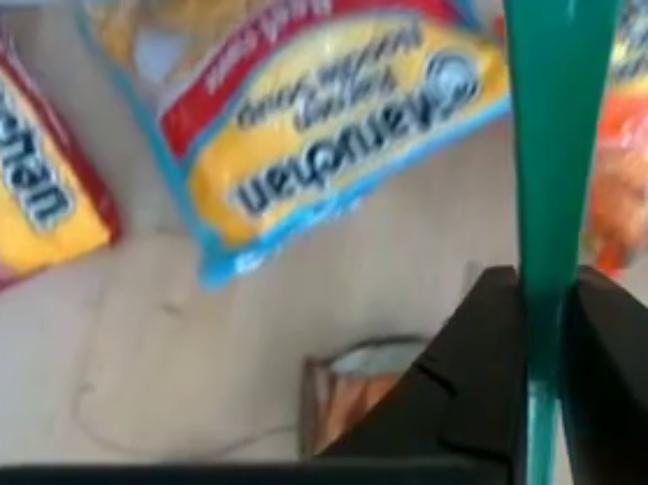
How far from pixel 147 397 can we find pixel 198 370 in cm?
2.0

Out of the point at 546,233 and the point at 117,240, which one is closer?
the point at 546,233

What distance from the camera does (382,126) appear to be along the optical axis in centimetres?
26.1

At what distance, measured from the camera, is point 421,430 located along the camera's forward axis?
6.4 centimetres

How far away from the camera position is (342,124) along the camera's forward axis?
0.264 meters

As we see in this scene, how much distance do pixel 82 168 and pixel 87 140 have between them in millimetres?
25

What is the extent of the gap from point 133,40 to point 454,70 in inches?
4.35

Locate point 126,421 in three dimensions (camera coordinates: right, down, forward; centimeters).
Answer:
(-6.9, 6.4, 30.0)

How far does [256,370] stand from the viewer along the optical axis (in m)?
0.303

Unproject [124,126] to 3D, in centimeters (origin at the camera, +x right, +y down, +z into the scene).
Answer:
(-7.3, -4.4, 30.1)

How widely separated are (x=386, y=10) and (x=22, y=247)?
0.469 ft

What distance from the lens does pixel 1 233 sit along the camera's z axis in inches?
10.49

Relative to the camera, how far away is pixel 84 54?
0.986 feet

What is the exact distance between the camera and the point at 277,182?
0.262 meters

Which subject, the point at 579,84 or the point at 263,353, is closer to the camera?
the point at 579,84

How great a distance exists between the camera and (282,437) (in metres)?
0.303

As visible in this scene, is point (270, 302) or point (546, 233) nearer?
point (546, 233)

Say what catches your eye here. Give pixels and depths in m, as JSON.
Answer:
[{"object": "long green utensil", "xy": [570, 1], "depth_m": 0.077}]
